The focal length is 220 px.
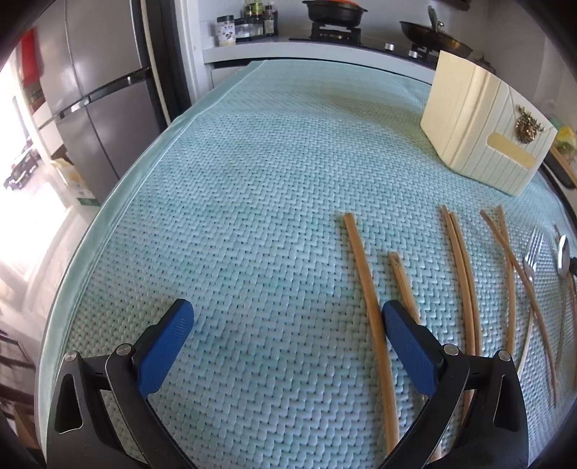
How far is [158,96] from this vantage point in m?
0.522

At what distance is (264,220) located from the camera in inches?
5.63

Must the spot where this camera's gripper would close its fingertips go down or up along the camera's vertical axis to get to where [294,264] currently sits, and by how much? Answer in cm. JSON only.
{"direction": "up", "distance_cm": 2.0}

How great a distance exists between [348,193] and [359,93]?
26.6cm

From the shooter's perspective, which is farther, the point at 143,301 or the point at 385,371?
the point at 143,301

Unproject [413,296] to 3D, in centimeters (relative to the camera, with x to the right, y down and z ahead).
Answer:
(7.4, 3.3, 11.2)

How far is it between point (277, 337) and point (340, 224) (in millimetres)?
81

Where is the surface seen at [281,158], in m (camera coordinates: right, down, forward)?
(-0.004, -0.068, 0.183)

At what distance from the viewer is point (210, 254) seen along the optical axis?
5.07 inches

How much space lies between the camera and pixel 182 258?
127mm

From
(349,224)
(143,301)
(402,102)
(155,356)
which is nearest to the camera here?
(155,356)

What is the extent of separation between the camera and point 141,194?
0.161m

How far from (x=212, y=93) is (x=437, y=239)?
14.95 inches

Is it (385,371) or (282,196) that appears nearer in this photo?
(385,371)

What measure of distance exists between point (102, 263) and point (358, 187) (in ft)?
0.668

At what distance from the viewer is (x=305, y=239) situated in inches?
5.31

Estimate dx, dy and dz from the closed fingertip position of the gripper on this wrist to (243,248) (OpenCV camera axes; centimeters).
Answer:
(-2.6, -2.9, 0.1)

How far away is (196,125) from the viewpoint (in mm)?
229

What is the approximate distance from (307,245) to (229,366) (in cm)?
8.1

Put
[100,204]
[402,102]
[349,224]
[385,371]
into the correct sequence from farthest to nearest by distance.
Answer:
[100,204], [402,102], [349,224], [385,371]

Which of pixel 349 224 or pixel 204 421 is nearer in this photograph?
pixel 204 421

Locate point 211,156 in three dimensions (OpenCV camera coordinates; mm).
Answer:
(-70, -76, 188)

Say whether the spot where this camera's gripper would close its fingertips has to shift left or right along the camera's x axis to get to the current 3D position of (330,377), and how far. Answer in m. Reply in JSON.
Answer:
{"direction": "right", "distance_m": 0.021}

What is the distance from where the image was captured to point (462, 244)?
0.418 feet

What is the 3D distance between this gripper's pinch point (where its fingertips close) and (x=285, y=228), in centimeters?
4.3

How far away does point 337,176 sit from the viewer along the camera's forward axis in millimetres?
169

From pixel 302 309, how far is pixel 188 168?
154 mm
